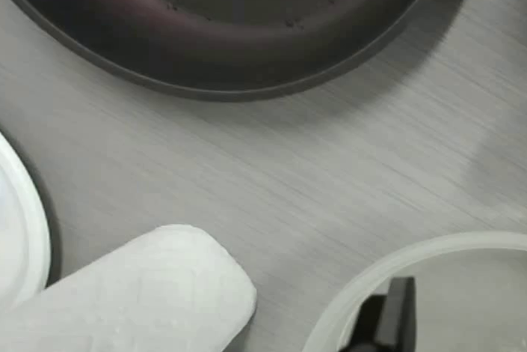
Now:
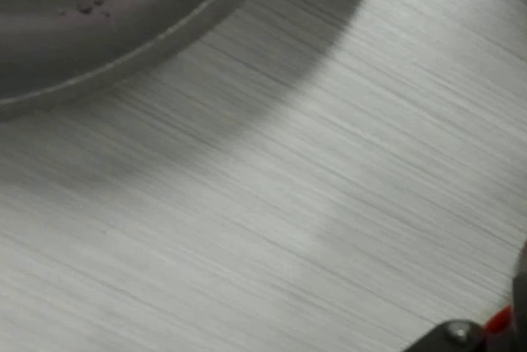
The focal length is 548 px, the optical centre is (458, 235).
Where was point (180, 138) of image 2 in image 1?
[339, 102]
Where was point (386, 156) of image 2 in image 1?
[461, 118]
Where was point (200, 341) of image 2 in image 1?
[345, 225]
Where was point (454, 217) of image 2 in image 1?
[501, 157]
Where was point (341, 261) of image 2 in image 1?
[430, 181]
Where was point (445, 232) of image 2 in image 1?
[495, 166]
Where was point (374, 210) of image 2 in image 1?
[452, 150]
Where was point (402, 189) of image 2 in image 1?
[470, 138]
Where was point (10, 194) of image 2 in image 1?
[240, 132]
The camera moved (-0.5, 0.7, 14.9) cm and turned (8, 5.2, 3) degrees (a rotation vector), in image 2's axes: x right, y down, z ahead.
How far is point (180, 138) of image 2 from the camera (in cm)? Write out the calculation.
Match in image 1: (339, 102)
Lens distortion: small
With the camera's turn undone = (339, 102) rotated by (-8, -5.2, -3) degrees = (284, 186)
Disparity in x = 284 - 180 = 104 px
Pixels from centre = 284 - 458 = -174 px
Depth = (focal length × move right - pixels from centre × move ahead) / disparity = (548 × (-0.5) - (-174) × 14.9) / 104 = (-274 - (-2592.6)) / 104 = 2318.6 / 104 = 22.3 cm
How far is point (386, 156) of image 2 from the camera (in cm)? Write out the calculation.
Match in image 1: (461, 118)
Lens distortion: small
With the camera's turn undone = (461, 118) rotated by (-8, -5.2, -3) degrees = (407, 197)
Disparity in y = 197 - 156 = 41 px
Pixels from centre = 197 - 235 = -38 px
Depth = (focal length × move down - pixels from centre × move ahead) / disparity = (548 × 0.7 - (-38) × 14.9) / 41 = (383.6 - (-566.2)) / 41 = 949.8 / 41 = 23.2 cm
